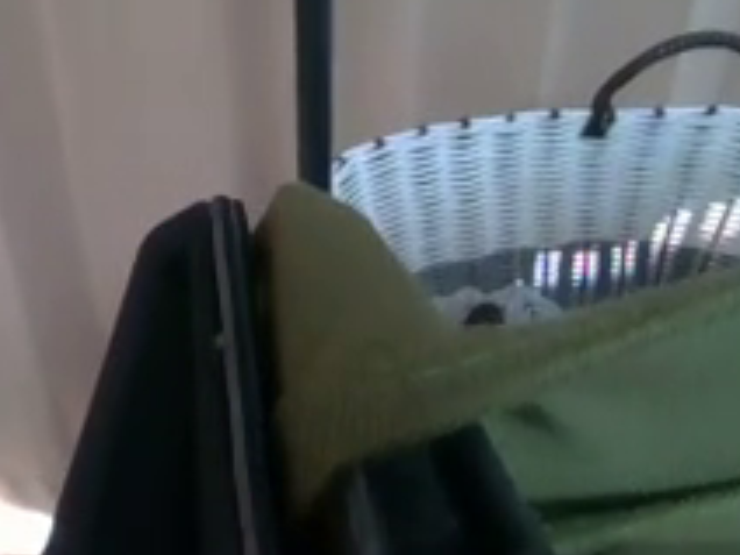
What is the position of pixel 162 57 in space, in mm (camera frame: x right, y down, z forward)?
(-163, -172, 885)

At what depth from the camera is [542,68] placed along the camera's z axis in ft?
3.76

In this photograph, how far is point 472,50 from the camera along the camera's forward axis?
42.34 inches

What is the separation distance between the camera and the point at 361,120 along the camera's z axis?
1.04 m

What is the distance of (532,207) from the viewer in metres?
1.00

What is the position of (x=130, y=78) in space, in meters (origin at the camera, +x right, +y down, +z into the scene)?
(-0.188, -0.156, 0.882)

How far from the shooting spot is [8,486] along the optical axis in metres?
1.08

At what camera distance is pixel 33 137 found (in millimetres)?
847

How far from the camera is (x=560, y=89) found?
1179 millimetres

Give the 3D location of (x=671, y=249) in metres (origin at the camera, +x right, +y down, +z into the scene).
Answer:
(0.248, -0.024, 1.033)

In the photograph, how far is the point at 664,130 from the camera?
0.96 meters

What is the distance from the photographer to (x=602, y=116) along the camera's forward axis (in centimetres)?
94.4
